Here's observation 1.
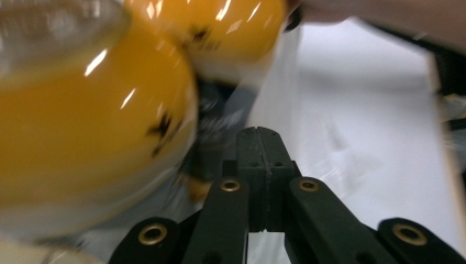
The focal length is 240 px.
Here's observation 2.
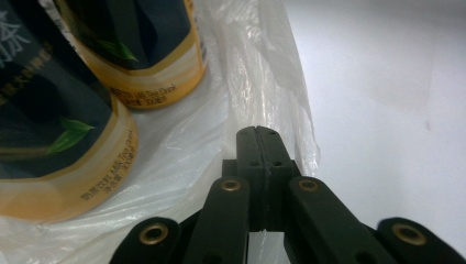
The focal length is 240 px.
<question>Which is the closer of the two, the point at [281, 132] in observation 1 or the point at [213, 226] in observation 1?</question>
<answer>The point at [213, 226] in observation 1.</answer>
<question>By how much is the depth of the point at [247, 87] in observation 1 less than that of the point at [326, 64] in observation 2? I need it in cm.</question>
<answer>4.7 cm.</answer>
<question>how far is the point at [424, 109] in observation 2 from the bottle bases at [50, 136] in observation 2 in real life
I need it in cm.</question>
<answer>17.3 cm.</answer>
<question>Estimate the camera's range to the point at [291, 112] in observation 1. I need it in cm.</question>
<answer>23.5 cm.</answer>
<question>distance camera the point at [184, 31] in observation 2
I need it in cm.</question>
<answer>10.1 cm.</answer>
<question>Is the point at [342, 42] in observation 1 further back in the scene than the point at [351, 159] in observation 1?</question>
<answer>Yes.</answer>
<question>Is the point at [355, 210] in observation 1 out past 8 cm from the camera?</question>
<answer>Yes.</answer>
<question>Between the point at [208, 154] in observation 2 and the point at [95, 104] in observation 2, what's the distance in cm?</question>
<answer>4.4 cm.</answer>
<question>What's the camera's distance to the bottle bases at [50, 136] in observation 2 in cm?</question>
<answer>6.7 cm.</answer>
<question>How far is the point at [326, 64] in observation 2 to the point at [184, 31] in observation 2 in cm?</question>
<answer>9.1 cm.</answer>
